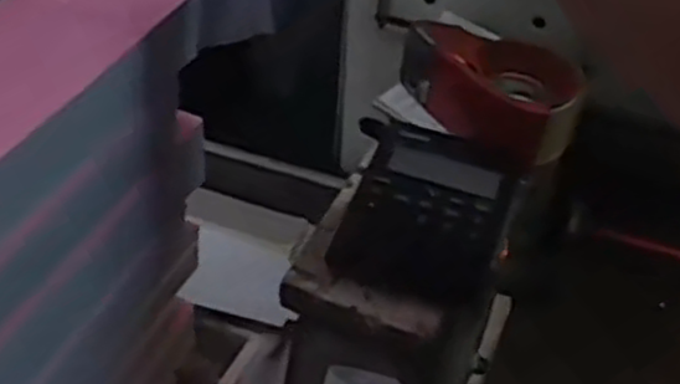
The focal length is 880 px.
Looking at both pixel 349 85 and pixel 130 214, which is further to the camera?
pixel 349 85

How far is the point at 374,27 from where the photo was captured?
0.851 m

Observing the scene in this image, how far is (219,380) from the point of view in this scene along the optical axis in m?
0.872

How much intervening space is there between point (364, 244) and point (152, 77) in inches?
7.00

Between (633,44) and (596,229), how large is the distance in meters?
0.728

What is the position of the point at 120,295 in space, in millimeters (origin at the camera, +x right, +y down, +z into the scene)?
(-157, 74, 633)

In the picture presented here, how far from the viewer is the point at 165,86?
58.4 centimetres

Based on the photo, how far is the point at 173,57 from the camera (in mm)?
578

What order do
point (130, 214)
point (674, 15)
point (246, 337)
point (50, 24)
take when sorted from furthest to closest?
point (246, 337) → point (130, 214) → point (50, 24) → point (674, 15)

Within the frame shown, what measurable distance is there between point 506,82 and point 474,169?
94 mm

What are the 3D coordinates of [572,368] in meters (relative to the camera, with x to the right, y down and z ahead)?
(0.231, 0.174, 0.887)

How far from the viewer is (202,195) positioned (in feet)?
3.164

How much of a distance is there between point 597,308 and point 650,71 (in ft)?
2.474

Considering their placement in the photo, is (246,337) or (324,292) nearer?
(324,292)

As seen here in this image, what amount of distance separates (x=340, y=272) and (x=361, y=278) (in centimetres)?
1.5

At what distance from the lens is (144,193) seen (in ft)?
2.001

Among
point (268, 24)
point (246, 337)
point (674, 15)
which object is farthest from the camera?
point (268, 24)

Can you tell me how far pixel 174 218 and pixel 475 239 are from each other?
0.746 ft

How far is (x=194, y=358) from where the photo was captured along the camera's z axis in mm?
891

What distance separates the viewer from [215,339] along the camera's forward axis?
900mm

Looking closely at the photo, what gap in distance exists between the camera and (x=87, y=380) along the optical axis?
640 mm

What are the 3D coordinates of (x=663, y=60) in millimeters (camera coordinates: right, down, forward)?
(138, -56, 377)

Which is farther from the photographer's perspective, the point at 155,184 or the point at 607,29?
the point at 155,184
